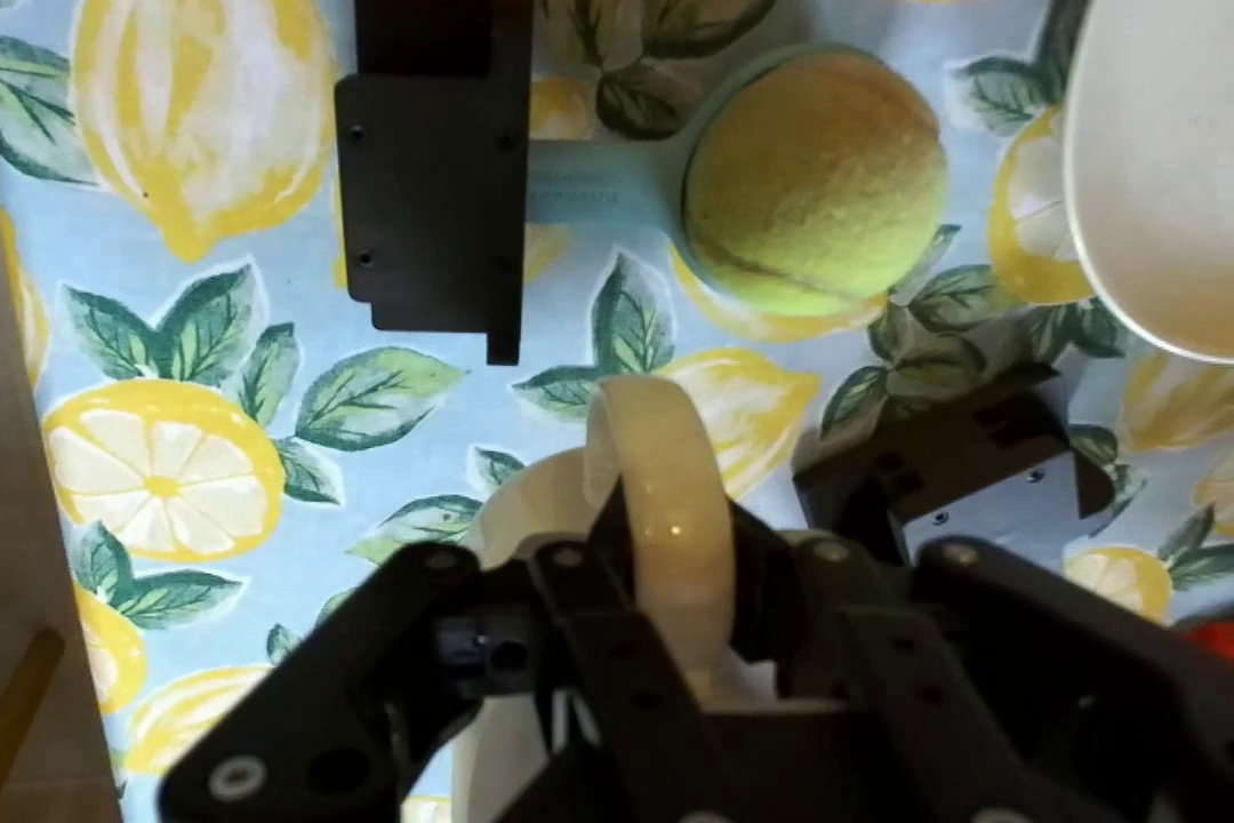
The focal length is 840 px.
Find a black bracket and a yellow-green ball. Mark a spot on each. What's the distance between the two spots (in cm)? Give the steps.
Black bracket: pixel (434, 206), depth ≈ 20.9 cm
Yellow-green ball: pixel (817, 184), depth ≈ 19.8 cm
Offset across the image ≈ 9.1 cm
Depth offset = 20.9 - 19.8 = 1.1 cm
Distance = sqrt(offset across the image^2 + depth offset^2) = sqrt(9.1^2 + 1.1^2) = 9.2 cm
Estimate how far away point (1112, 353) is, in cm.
32.0
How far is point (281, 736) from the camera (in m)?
0.090
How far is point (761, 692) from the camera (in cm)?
13.9
